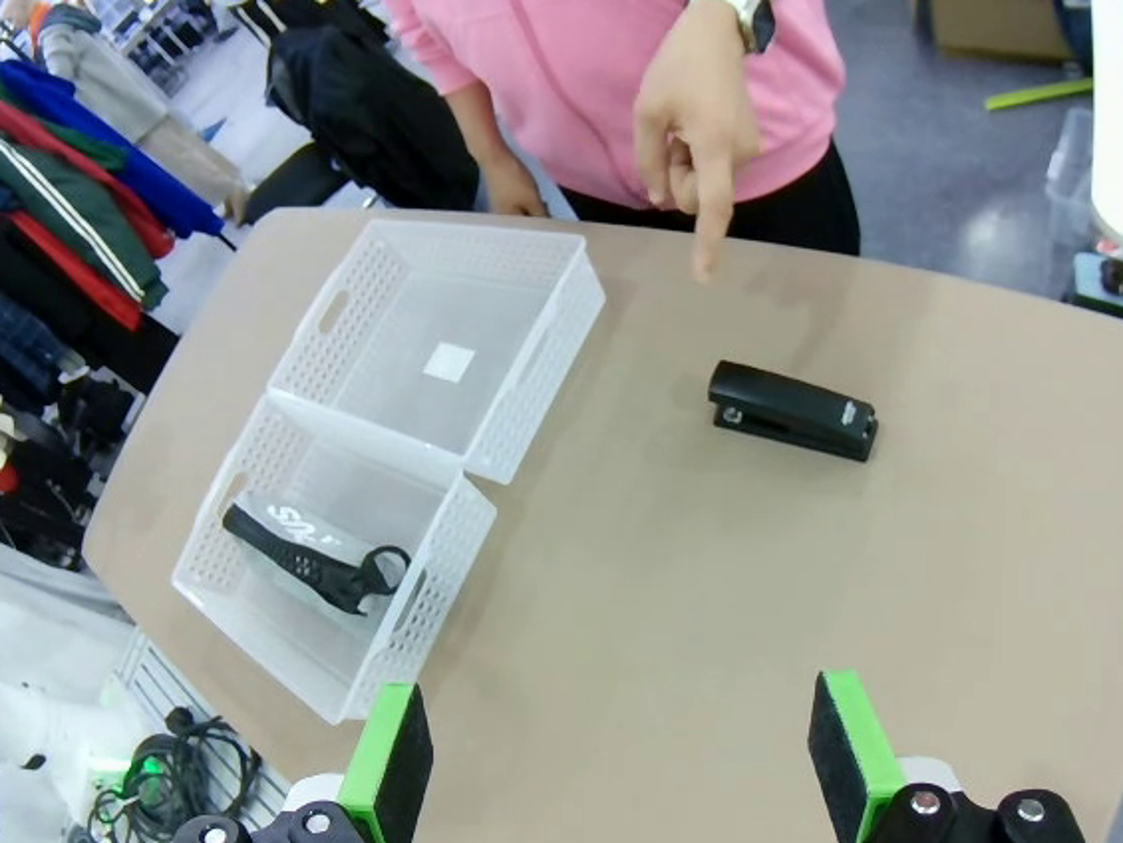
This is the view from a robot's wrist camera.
Along its longest axis, the black stapler measures 12 cm.
